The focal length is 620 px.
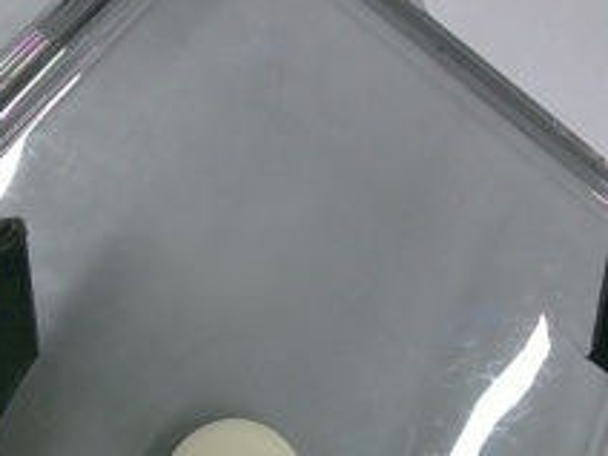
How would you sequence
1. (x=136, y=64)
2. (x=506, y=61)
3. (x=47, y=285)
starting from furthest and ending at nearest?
(x=506, y=61) > (x=136, y=64) > (x=47, y=285)

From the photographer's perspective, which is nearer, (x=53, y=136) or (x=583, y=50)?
(x=53, y=136)

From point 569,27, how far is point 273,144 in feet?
0.431

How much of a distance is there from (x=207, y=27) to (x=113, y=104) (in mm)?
37

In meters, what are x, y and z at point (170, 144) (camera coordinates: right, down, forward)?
(-0.034, -0.021, 0.157)

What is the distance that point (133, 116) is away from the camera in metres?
0.154

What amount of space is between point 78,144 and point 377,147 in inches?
3.29

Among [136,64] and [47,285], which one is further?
[136,64]

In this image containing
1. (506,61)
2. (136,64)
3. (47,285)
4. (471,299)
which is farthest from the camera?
(506,61)

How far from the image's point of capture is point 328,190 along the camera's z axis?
17.2cm

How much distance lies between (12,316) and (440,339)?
0.397 ft

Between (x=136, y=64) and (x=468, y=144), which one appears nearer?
(x=136, y=64)

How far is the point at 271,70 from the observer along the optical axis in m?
0.174

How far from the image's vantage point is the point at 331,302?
164 mm

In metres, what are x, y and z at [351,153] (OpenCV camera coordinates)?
(0.013, -0.021, 0.178)

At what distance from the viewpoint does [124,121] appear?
15.3 cm

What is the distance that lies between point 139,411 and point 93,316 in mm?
24

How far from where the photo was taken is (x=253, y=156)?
16.5 centimetres

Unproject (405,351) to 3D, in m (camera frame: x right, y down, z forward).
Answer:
(0.027, 0.033, 0.170)

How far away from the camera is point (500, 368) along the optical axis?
0.181m

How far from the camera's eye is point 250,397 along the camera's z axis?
14.9cm

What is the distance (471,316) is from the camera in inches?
7.14
